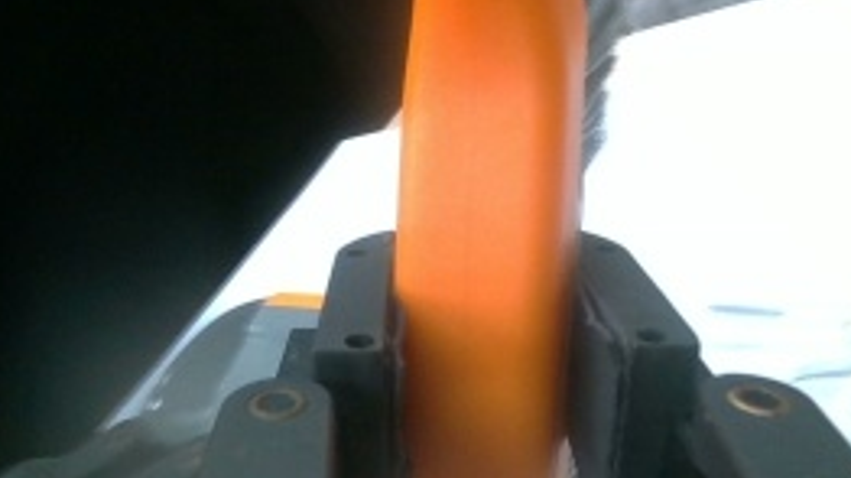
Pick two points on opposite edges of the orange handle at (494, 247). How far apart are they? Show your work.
Physical size ≈ 2.2 cm
Opposite edges: (398, 245), (574, 249)
Size in pixels = sqrt((574 - 398)^2 + (249 - 245)^2) = 176 px
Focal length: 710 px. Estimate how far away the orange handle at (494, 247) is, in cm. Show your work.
Depth = focal length * physical size / size in pixels = 710 * 2.2 / 176 = 8.9 cm
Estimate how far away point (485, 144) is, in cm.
8.5
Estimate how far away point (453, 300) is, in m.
0.09
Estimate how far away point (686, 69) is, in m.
0.40
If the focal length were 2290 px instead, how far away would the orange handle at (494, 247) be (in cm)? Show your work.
Depth = focal length * physical size / size in pixels = 2290 * 2.2 / 176 = 28.6 cm
